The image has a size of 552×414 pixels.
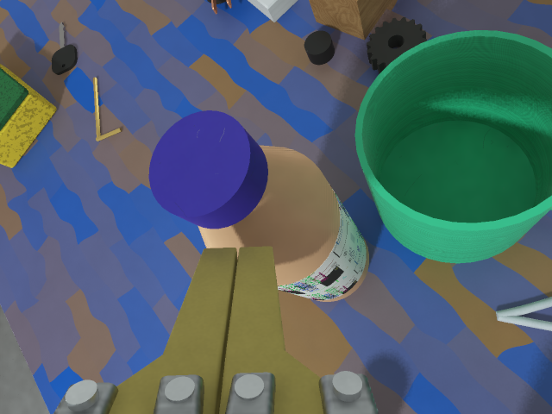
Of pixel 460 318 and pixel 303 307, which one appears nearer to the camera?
pixel 460 318

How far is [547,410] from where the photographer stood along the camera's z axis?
19.2 cm

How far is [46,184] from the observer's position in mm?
346

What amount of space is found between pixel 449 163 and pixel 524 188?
0.132 feet

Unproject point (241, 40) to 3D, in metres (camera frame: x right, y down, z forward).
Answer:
(-0.028, -0.131, 0.319)

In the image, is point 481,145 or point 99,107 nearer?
point 481,145

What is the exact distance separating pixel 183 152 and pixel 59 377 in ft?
0.849

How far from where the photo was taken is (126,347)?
27.6 cm

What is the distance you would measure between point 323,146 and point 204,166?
0.175 metres

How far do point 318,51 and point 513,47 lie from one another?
5.31 inches

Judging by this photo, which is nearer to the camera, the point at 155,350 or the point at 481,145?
the point at 481,145

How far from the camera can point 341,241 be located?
0.528 feet

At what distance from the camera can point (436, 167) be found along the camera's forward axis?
237 millimetres

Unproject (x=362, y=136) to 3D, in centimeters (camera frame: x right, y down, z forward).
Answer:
(3.8, -3.1, 17.8)

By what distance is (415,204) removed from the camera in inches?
9.25

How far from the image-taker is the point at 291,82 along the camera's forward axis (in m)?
0.292

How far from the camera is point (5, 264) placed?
13.21 inches
